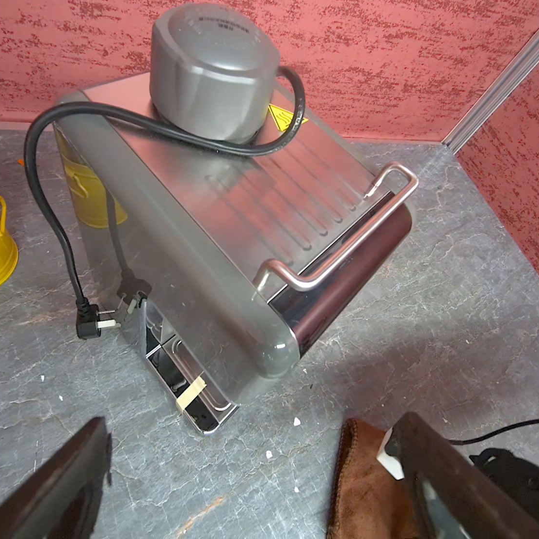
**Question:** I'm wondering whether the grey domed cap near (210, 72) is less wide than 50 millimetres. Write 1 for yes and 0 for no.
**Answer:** 0

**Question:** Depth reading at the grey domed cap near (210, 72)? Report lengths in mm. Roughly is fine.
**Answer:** 169

